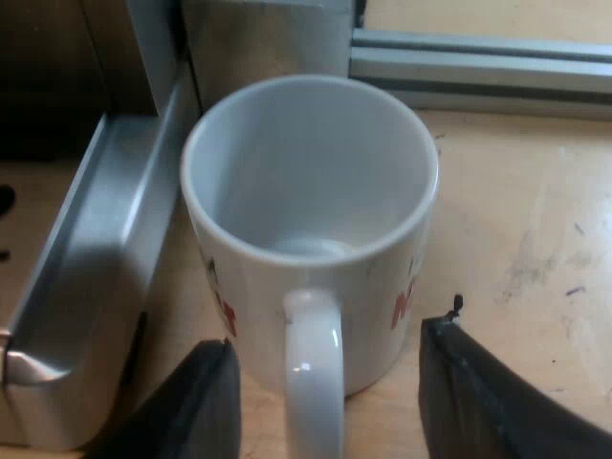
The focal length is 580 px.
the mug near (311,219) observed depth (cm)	26.1
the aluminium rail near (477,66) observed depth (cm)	31.8
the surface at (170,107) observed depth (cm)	26.9
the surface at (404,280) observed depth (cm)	19.2
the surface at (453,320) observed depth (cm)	26.0
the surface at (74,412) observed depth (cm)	20.3
